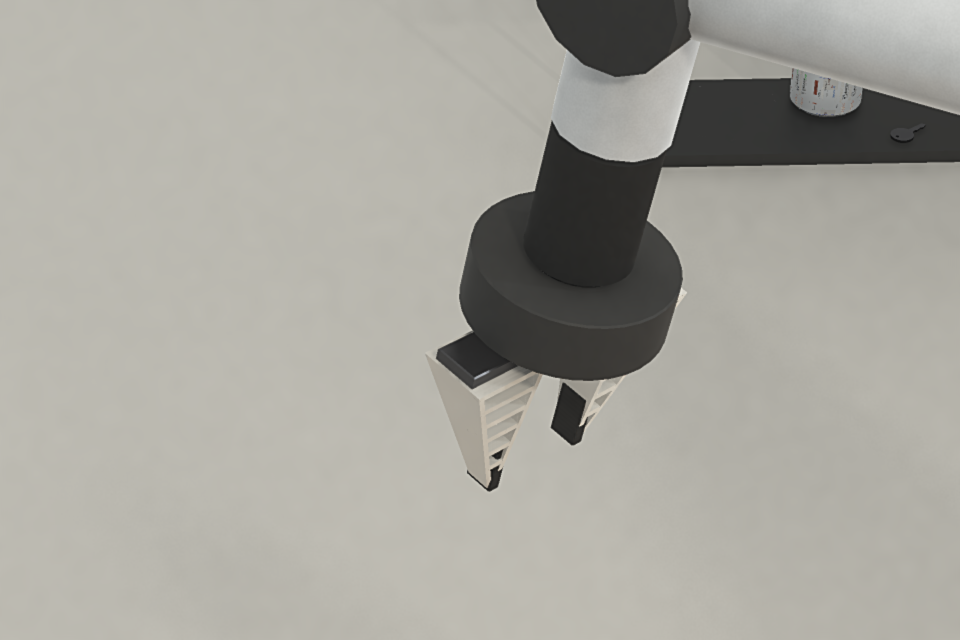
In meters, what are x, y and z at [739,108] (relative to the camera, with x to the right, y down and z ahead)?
(0.314, -0.256, 2.741)

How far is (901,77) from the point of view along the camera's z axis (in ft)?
2.317

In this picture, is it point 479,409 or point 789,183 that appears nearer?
point 479,409

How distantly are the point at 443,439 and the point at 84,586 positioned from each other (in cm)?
39.3

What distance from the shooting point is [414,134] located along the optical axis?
8.950ft

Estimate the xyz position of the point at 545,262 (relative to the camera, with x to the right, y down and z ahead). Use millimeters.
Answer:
(24, -21, 845)

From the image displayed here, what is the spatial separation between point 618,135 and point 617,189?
25 mm

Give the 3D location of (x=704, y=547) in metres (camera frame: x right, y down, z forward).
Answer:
(0.213, 0.216, 2.152)

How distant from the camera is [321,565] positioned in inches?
84.04

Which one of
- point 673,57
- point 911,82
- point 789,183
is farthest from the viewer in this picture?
point 789,183

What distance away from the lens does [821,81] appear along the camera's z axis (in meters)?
2.690

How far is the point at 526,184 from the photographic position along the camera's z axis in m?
2.642

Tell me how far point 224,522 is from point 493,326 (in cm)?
137.0

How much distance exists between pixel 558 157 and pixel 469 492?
1.415 meters

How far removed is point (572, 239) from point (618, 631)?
1274 mm

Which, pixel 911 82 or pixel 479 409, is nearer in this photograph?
pixel 911 82

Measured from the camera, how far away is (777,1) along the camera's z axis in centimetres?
72.5

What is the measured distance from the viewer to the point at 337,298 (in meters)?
2.467

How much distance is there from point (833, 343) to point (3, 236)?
0.936 m

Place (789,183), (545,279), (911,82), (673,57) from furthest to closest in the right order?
1. (789,183)
2. (545,279)
3. (673,57)
4. (911,82)

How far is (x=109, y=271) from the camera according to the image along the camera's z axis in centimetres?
250.8

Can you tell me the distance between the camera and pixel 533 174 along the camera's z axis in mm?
2658

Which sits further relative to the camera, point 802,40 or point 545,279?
point 545,279
